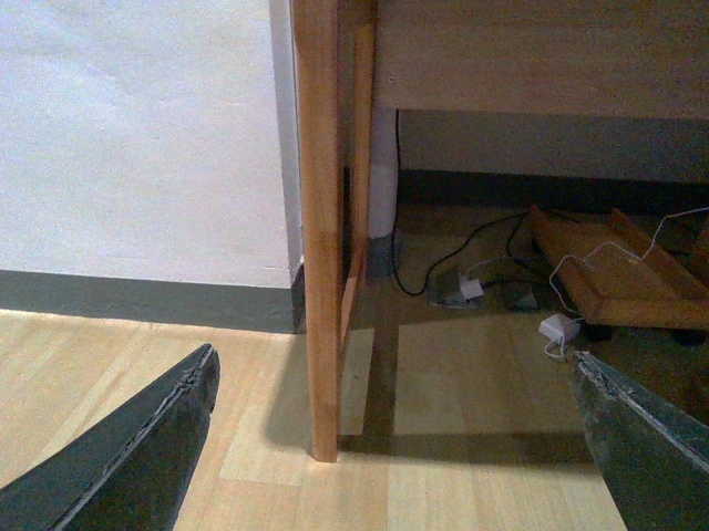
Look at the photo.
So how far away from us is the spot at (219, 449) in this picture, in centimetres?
66.9 centimetres

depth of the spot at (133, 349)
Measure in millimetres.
857 millimetres

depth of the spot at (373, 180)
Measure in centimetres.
91.2 centimetres

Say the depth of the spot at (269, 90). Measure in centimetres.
65.6 centimetres

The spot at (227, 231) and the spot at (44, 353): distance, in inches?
17.2 inches

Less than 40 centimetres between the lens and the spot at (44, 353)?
no

